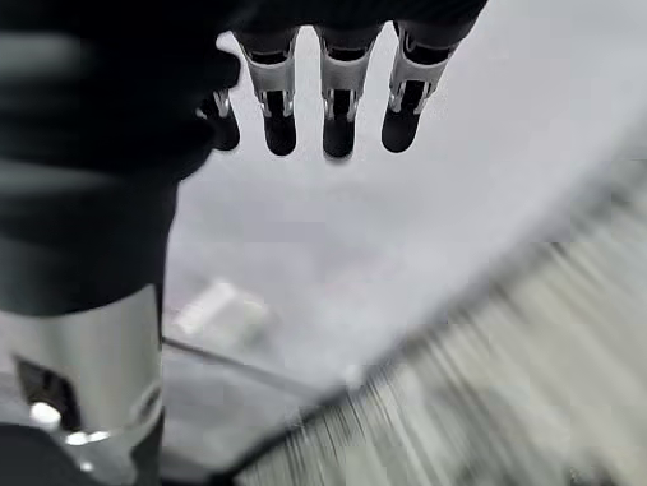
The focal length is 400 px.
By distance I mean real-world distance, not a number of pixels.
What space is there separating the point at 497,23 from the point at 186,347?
53.7cm

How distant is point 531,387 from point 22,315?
0.692 meters

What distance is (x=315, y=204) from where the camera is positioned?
0.482m

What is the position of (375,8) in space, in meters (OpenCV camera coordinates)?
(0.009, -0.042, 0.073)

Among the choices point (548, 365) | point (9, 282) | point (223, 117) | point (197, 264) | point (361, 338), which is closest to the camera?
point (9, 282)

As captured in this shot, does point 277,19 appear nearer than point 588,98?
Yes

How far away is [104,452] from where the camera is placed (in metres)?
0.077

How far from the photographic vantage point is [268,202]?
445 mm

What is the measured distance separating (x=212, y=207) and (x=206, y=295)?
0.415ft

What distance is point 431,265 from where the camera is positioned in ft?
2.258

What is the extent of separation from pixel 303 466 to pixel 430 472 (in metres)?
0.238

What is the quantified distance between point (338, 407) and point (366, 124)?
54.0 centimetres

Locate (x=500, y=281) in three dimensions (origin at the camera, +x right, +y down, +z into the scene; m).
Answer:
(0.303, 0.064, 0.705)

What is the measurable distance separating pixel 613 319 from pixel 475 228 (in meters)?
0.227

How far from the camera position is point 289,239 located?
49.4 centimetres

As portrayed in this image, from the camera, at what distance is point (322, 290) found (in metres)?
0.585

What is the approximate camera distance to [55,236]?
5.0 centimetres

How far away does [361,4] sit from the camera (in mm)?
71

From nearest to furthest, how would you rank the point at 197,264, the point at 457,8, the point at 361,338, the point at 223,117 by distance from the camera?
the point at 457,8 < the point at 223,117 < the point at 197,264 < the point at 361,338

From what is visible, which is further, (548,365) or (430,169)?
(548,365)

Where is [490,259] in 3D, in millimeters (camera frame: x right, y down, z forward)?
(297, 28, 733)

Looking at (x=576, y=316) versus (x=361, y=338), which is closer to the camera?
(x=576, y=316)

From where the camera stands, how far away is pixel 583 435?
22.11 inches
